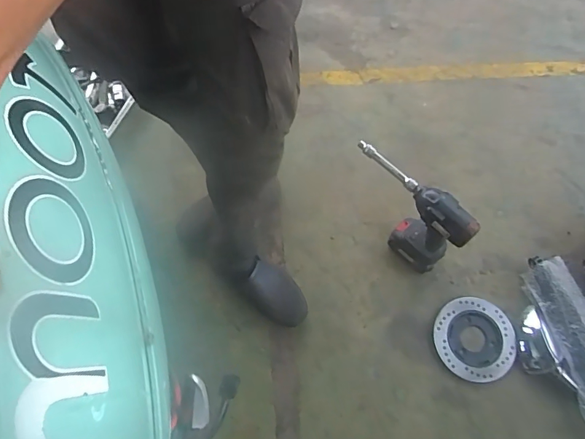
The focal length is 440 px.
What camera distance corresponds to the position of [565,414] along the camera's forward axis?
35.51 inches

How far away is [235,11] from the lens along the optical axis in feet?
1.526

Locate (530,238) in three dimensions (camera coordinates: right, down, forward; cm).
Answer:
(57.1, 4.5, 106.2)

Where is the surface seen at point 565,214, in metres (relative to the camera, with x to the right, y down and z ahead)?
(0.664, -0.011, 1.074)

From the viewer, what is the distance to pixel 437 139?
1.131 metres

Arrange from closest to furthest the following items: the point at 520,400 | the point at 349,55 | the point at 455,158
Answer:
1. the point at 520,400
2. the point at 455,158
3. the point at 349,55

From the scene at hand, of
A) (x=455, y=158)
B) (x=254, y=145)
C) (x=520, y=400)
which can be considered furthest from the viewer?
(x=455, y=158)

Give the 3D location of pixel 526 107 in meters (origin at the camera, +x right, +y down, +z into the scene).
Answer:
(0.628, -0.301, 1.187)

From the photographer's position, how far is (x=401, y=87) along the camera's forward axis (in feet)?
3.914

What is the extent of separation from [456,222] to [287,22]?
1.551 feet

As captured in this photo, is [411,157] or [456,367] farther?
[411,157]

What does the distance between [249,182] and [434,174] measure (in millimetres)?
553

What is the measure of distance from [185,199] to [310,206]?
315mm

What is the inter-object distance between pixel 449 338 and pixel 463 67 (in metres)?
0.728

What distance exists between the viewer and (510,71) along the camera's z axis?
4.071 ft

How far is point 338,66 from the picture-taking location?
1.214m

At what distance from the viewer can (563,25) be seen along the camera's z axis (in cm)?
128.8

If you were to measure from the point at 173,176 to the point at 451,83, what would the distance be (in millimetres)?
777

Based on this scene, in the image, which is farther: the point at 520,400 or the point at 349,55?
the point at 349,55

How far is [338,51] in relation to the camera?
48.57 inches

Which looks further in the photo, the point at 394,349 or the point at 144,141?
the point at 144,141

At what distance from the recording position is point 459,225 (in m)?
0.786

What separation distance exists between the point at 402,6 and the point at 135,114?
825 mm
